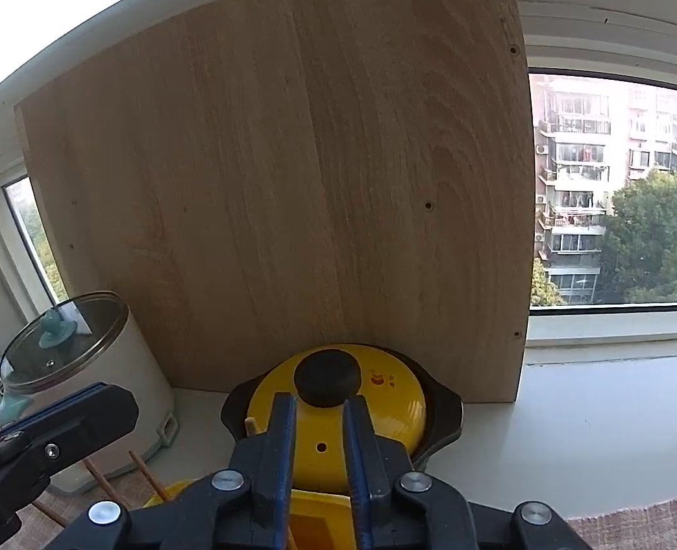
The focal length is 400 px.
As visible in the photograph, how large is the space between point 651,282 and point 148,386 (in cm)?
61.8

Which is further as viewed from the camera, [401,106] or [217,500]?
[401,106]

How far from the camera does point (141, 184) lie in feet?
1.183

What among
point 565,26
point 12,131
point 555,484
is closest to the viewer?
point 565,26

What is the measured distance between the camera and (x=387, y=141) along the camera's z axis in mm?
300

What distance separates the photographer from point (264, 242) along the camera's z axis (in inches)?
14.17

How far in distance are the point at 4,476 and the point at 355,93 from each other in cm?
31.2

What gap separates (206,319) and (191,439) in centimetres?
13.8

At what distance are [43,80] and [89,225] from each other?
20.8 centimetres

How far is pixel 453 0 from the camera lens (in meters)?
0.240

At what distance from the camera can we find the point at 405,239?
1.086 ft

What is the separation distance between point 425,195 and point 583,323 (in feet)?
0.954

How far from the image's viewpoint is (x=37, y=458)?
3.36 inches

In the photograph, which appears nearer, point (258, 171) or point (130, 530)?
point (130, 530)

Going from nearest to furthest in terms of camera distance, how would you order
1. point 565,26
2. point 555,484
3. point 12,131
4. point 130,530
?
1. point 130,530
2. point 565,26
3. point 555,484
4. point 12,131

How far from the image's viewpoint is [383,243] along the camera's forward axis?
0.337 meters

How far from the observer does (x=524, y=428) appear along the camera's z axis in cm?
34.6

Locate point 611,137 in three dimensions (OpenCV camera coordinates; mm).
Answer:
(298, -153, 341)

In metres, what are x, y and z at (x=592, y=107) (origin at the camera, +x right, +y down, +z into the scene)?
(0.269, -0.179, 0.331)

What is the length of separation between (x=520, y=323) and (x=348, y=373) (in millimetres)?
172

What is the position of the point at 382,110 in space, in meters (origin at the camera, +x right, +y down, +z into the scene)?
(0.035, -0.128, 0.290)

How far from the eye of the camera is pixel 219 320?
0.412m

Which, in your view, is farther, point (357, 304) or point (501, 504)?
point (357, 304)
